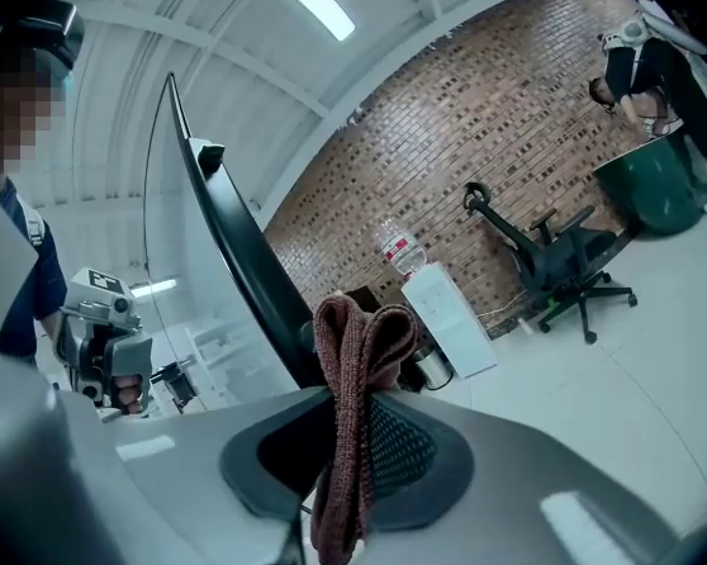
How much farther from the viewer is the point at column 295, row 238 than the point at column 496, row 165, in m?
0.87
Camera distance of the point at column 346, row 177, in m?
1.60
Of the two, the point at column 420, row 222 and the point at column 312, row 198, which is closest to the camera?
point at column 420, row 222
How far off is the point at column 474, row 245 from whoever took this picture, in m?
1.27
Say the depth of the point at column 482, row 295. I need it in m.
1.30
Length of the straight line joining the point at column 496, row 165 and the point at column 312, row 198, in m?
1.58
